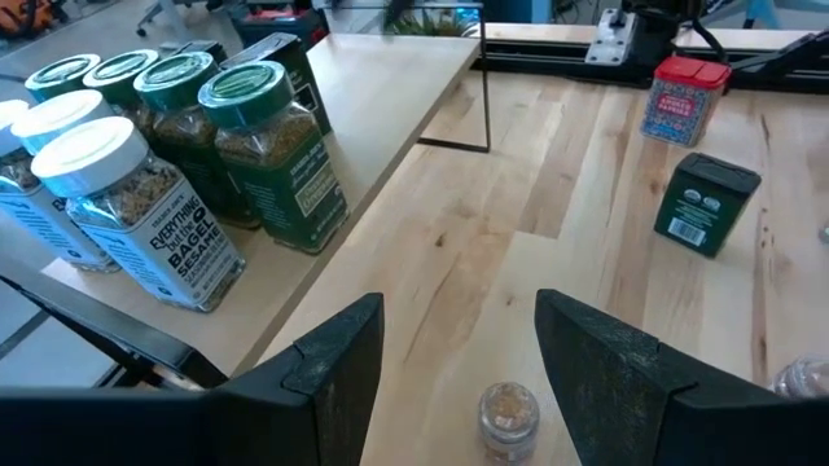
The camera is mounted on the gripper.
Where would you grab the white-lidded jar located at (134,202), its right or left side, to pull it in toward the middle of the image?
right
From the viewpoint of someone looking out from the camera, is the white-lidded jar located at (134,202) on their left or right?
left
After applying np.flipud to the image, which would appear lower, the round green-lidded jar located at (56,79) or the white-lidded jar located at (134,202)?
the round green-lidded jar
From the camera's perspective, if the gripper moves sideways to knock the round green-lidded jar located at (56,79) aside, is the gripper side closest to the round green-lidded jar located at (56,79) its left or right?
left
